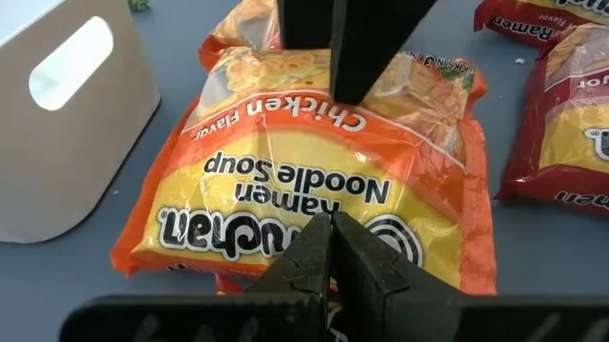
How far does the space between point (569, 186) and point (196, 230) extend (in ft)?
0.465

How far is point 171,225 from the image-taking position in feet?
0.355

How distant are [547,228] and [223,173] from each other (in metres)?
0.125

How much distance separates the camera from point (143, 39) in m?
0.240

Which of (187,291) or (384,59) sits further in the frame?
(187,291)

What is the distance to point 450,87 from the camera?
5.13 inches

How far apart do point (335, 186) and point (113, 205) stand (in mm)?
108

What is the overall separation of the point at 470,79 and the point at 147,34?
0.744ft

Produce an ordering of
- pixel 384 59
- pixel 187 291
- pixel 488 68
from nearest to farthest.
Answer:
pixel 384 59
pixel 187 291
pixel 488 68

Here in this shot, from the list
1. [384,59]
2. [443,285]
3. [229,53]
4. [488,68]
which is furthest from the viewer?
[488,68]

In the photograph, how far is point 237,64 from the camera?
0.136 meters

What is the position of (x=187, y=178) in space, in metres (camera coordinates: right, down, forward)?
(-0.041, 0.003, 0.112)

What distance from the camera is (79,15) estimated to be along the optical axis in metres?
0.137

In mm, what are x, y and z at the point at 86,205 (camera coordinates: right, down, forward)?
(-102, 16, 150)

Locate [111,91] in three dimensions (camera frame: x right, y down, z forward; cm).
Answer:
(-9.7, -4.0, 16.0)

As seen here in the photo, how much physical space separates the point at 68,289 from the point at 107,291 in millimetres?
17

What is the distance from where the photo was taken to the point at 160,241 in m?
0.108

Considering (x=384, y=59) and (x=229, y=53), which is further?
(x=229, y=53)

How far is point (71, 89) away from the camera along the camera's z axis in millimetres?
139

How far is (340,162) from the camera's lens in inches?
4.06

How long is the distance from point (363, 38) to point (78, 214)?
144mm

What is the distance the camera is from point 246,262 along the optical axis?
0.330 feet
